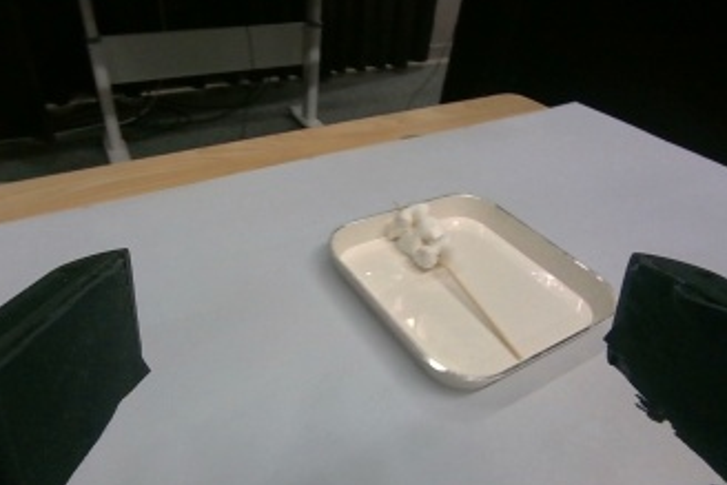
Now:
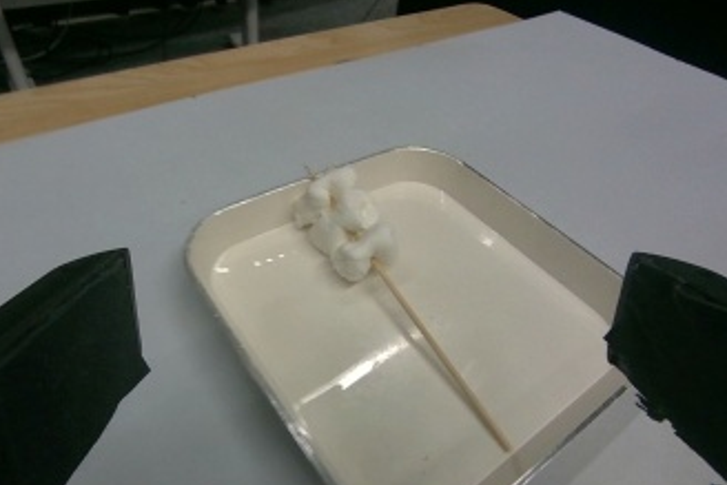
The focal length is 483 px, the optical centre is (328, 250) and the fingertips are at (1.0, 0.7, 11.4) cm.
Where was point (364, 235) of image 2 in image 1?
[433, 243]
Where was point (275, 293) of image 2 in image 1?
[379, 273]
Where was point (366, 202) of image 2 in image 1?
[435, 224]
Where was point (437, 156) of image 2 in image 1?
[479, 201]
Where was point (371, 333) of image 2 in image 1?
[438, 298]
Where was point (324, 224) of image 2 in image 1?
[408, 236]
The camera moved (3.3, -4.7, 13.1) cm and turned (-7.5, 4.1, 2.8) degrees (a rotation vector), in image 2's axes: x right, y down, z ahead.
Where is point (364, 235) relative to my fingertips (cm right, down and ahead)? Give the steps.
Same point in image 1: (433, 243)
Lens distortion: small
Without the rotation = (433, 243) rotated by (7.5, -4.1, -2.8) degrees = (396, 175)
Shift in y = 175 − 235 = -60 px
Pixels from centre = 175 − 250 = -75 px
Depth = (focal length × move down − pixels from centre × move ahead) / shift = (483 × (-4.7) − (-75) × 13.1) / (-60) = (-2270.1 − (-982.5)) / (-60) = -1287.6 / (-60) = 21.5 cm
Right of the camera = (x − centre x) × depth / focal length = (364 − 328) × 21.5 / 483 = 1.6 cm
Down from the camera = (y − centre y) × depth / focal length = (235 − 250) × 21.5 / 483 = -0.7 cm
From the fingertips = (right, down, depth) − fingertips = (1.6, -0.7, 21.5) − (1.0, 0.7, 11.4) = (0.6, -1.4, 10.1) cm
Between the fingers? no
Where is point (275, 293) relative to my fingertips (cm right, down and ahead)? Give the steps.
Same point in image 1: (379, 273)
Lens distortion: small
Without the rotation = (379, 273) rotated by (7.5, -4.1, -2.8) degrees = (344, 208)
Shift in y = 208 − 293 = -85 px
Pixels from centre = 208 − 250 = -42 px
Depth = (focal length × move down − pixels from centre × move ahead) / shift = (483 × (-4.7) − (-42) × 13.1) / (-85) = (-2270.1 − (-550.2)) / (-85) = -1719.9 / (-85) = 20.2 cm
Right of the camera = (x − centre x) × depth / focal length = (275 − 328) × 20.2 / 483 = -2.2 cm
Down from the camera = (y − centre y) × depth / focal length = (293 − 250) × 20.2 / 483 = 1.8 cm
From the fingertips = (right, down, depth) − fingertips = (-2.2, 1.8, 20.2) − (1.0, 0.7, 11.4) = (-3.2, 1.1, 8.8) cm
Between the fingers? no
